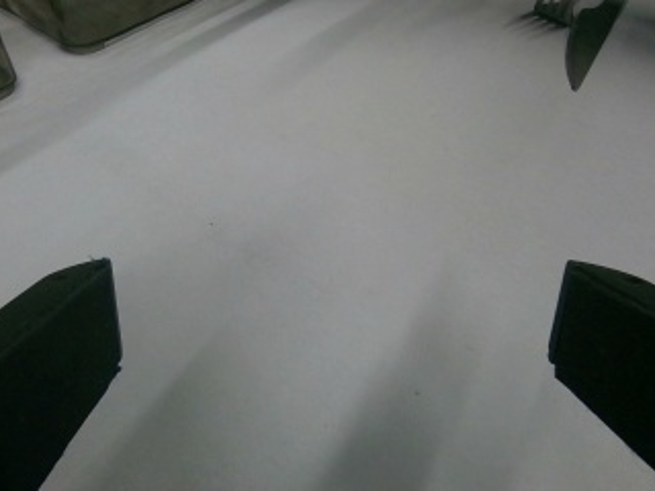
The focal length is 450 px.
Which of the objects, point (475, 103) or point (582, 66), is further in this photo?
point (582, 66)

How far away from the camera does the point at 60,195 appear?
0.14 metres

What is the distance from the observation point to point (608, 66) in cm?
26.6

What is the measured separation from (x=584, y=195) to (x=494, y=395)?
107 millimetres

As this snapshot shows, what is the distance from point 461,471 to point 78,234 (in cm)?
13.0

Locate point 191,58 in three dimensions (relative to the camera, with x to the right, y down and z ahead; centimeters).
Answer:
(-6.1, -8.4, 19.5)

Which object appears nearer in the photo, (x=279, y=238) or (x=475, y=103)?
(x=279, y=238)

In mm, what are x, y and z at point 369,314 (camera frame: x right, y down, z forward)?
(13, 21, 139)

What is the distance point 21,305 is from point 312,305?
0.09 metres

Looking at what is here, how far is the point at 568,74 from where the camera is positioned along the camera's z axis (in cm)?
25.1

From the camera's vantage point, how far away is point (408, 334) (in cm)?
13.8

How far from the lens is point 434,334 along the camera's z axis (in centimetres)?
14.0

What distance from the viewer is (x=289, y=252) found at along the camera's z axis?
0.15 metres

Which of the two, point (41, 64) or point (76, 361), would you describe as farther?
point (41, 64)

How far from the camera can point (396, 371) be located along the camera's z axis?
13.0 centimetres

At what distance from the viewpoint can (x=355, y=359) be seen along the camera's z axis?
5.10 inches

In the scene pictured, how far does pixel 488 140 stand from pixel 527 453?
0.13 m
